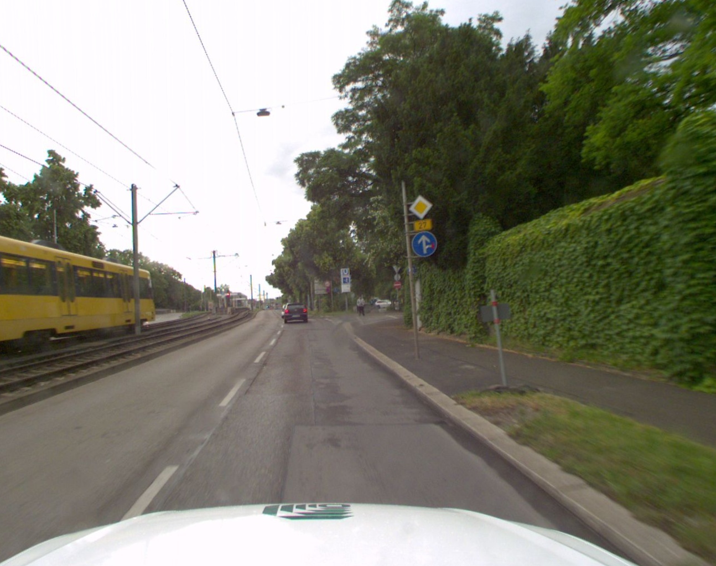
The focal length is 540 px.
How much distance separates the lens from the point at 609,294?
9.89 m

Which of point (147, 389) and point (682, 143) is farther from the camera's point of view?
point (147, 389)

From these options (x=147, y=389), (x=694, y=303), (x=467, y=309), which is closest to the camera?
(x=694, y=303)

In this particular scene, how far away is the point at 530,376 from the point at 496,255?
19.5 ft

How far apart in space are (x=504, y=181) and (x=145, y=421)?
11.9 meters

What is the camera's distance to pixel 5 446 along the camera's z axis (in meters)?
5.66

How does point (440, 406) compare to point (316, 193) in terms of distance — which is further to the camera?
point (316, 193)

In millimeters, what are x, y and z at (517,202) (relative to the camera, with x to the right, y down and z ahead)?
(4246, -2145, 15356)

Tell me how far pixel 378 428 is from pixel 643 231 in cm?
534

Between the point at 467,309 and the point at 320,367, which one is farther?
the point at 467,309

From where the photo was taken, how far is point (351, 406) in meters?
8.01

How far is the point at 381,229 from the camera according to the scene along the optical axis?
95.4 ft

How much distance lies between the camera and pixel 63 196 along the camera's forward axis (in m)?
48.4

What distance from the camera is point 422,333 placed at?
66.8 feet

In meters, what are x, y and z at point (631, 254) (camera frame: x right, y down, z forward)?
(4.33, -0.44, 9.21)

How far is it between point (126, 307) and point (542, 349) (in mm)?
20311

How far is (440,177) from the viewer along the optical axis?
16.5 metres

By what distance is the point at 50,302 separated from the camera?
1699cm

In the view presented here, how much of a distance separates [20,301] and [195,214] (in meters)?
11.7

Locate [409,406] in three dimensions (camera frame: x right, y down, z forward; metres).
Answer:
(0.73, 1.83, 8.11)

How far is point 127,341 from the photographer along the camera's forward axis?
2255cm

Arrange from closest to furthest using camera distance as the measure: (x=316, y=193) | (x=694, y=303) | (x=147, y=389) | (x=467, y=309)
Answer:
(x=694, y=303) → (x=147, y=389) → (x=467, y=309) → (x=316, y=193)

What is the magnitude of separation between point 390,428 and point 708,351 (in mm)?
4195
